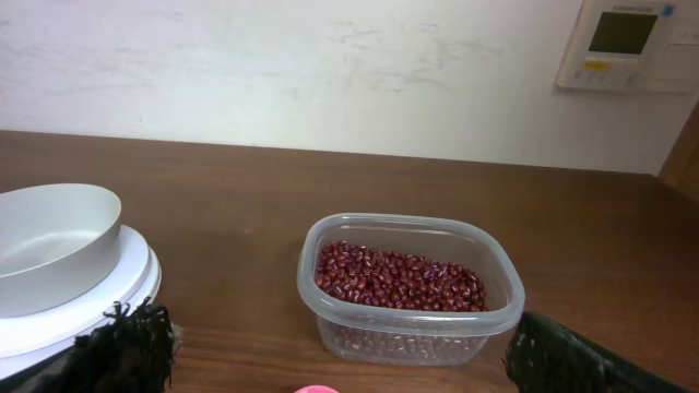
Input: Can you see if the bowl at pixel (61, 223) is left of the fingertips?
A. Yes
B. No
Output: A.
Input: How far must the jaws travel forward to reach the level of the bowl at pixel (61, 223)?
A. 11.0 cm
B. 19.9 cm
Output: B.
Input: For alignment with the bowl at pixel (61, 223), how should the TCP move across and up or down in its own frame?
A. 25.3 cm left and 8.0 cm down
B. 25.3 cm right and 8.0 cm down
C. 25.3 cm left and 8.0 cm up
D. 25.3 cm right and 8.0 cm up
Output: A.
